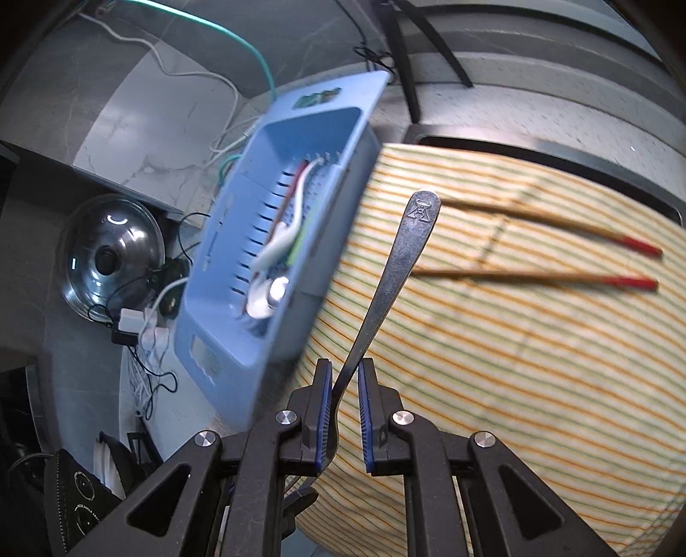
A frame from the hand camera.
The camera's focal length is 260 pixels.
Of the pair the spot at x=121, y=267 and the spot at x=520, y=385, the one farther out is the spot at x=121, y=267.
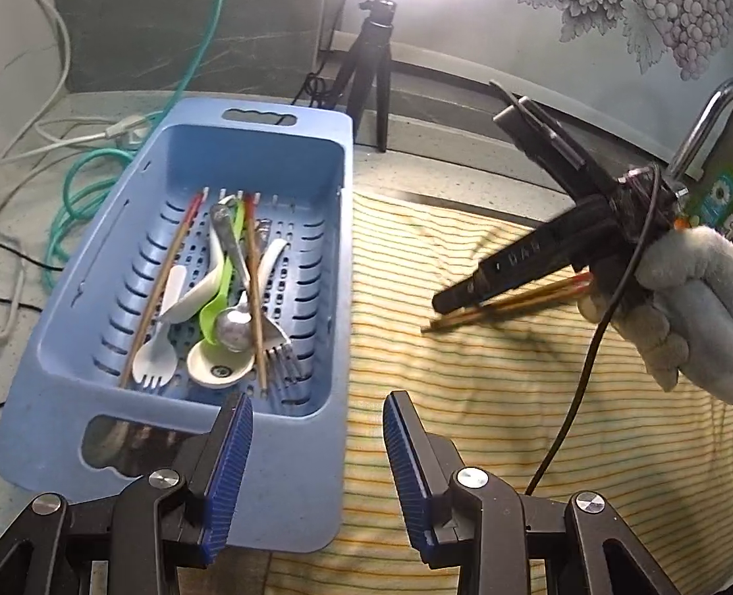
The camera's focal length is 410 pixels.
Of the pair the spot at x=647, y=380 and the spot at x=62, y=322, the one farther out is the spot at x=647, y=380.
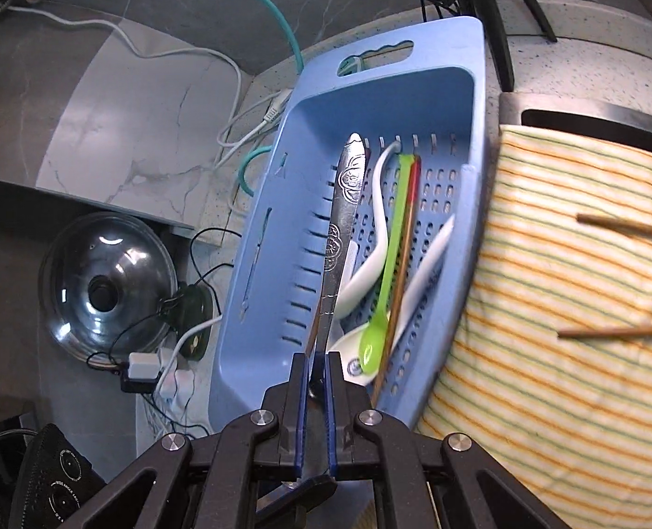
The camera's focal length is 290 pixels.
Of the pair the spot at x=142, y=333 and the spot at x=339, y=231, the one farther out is the spot at x=142, y=333.
